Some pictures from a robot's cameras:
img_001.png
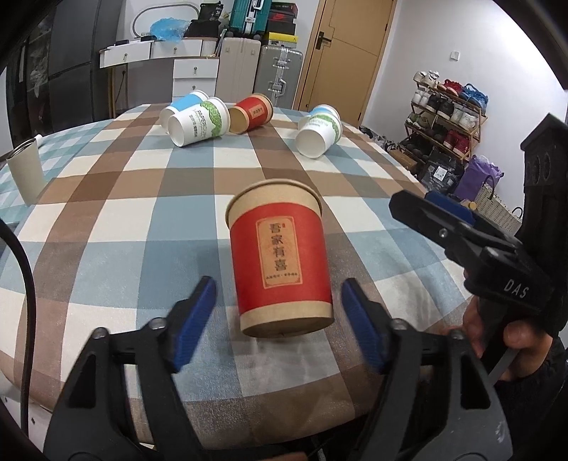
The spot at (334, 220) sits 9.5 inches from the camera.
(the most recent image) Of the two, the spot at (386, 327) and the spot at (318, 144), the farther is the spot at (318, 144).
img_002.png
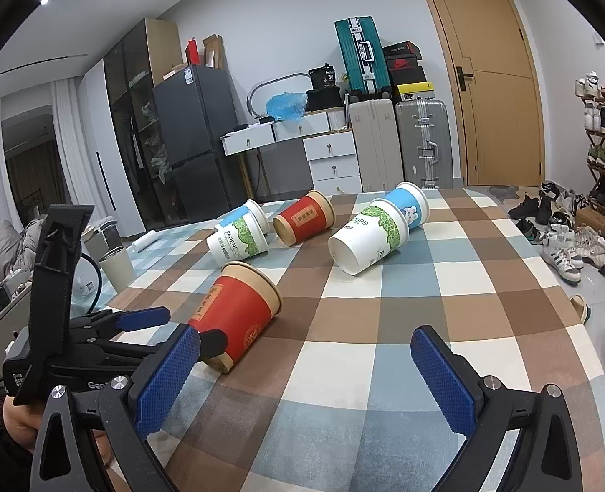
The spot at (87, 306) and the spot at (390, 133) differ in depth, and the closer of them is the spot at (87, 306).
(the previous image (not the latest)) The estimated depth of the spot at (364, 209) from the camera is 10.8 inches.
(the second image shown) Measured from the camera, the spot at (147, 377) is 2.6 inches away.
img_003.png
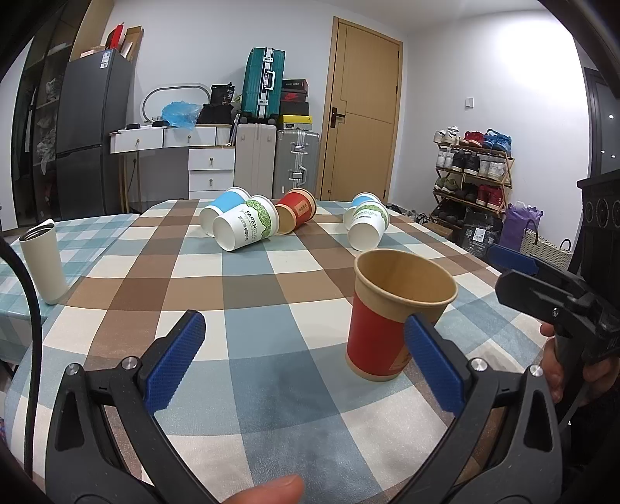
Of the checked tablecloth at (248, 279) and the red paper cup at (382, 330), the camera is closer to the red paper cup.
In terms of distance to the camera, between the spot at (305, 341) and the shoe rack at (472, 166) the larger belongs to the shoe rack at (472, 166).
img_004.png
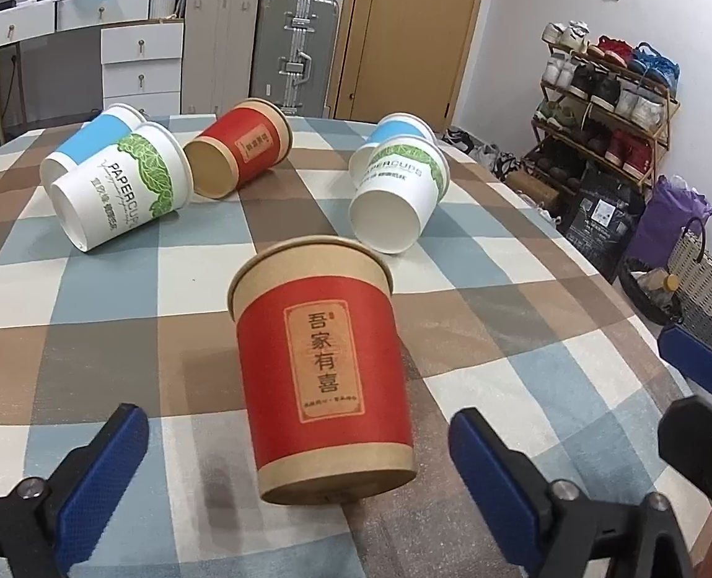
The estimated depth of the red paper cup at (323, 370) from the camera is 4.5 inches.
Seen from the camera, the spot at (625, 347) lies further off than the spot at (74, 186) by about 3.5 inches.
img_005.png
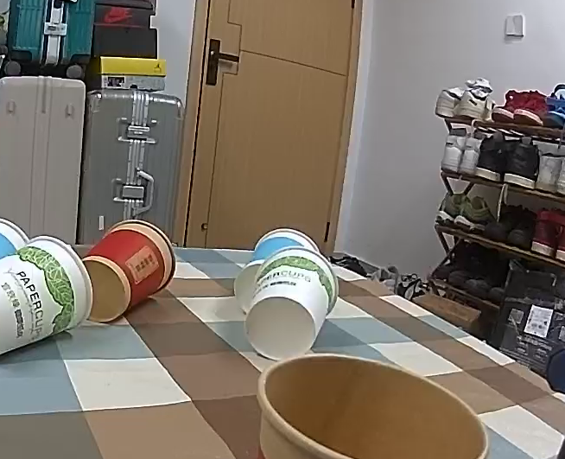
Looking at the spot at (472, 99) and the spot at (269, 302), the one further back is the spot at (472, 99).
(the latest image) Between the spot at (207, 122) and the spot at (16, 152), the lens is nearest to the spot at (16, 152).
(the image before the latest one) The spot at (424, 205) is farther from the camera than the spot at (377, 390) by 5.8 inches.
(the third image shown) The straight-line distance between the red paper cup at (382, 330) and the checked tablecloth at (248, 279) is 7.4 inches.
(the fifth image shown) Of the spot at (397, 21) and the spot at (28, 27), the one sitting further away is the spot at (397, 21).
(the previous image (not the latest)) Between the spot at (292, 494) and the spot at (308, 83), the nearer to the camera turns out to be the spot at (292, 494).
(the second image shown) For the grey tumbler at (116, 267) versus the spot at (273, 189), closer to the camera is the grey tumbler at (116, 267).
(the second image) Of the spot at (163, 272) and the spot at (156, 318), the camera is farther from the spot at (163, 272).
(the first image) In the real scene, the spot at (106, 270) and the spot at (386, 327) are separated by 7.7 inches, point to point.
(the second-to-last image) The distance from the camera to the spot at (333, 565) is 4.6 inches.
